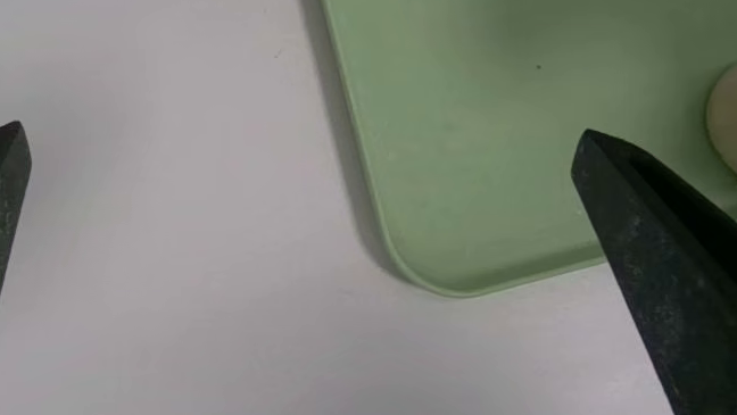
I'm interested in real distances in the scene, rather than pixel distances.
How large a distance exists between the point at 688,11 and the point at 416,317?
18.3 cm

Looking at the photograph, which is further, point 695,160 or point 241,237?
point 695,160

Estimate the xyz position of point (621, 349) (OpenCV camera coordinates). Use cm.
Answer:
(10.6, 6.1, 34.1)

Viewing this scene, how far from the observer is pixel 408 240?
31.9 centimetres

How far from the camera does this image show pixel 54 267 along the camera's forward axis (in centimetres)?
28.8

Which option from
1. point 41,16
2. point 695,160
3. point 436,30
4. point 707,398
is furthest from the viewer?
point 695,160

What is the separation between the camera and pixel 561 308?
1.101 ft

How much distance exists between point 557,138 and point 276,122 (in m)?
0.122

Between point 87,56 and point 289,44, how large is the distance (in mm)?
86

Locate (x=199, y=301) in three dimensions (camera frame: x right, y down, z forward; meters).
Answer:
(-0.071, 0.039, 0.301)

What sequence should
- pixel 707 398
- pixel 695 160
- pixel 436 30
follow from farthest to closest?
pixel 695 160
pixel 436 30
pixel 707 398

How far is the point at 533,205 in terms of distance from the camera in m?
0.332

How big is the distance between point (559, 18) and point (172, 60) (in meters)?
0.170

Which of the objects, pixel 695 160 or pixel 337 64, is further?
pixel 695 160

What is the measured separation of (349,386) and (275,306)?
4.6cm

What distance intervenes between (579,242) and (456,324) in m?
0.064

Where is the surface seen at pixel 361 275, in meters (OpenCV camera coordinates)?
(-0.004, 0.029, 0.317)

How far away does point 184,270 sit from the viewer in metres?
0.300

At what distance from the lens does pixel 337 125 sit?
31.6 cm

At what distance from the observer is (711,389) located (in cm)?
9.6

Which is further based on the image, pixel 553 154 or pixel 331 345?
pixel 553 154

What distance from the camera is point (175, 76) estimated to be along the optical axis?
301 mm

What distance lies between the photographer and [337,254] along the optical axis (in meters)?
0.315
